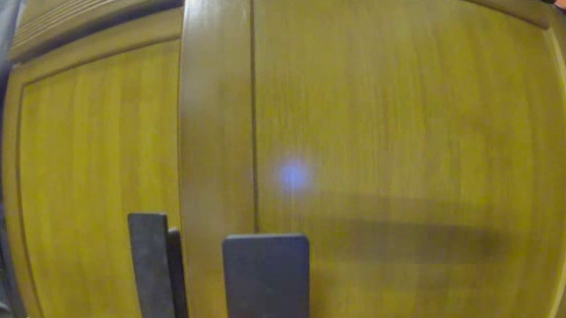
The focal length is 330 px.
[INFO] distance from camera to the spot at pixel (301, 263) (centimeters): 10.1
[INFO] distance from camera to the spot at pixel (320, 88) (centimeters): 15.6
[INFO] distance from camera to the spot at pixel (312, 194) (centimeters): 15.2
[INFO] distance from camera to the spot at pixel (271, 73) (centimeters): 15.5
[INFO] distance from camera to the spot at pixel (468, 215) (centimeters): 15.3
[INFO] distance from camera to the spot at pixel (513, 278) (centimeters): 15.3
